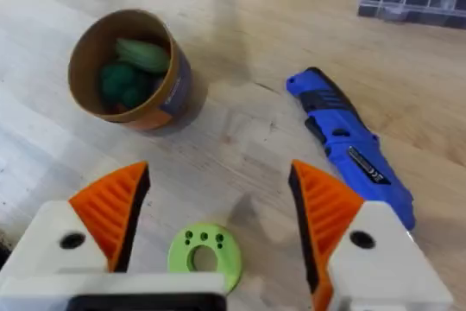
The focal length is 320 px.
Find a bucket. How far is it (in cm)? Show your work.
Location: (130, 24)
Endpoints: (94, 24), (162, 125)
Span in the image = √((162 − 94)² + (125 − 24)²) = 122 px
Real span ≈ 14.9 cm
Distance = focal length × real span / span in the image = 320 × 14.9 / 122 = 39.1 cm
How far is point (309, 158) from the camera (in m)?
0.376
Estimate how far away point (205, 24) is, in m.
0.454
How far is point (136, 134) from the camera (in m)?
0.450
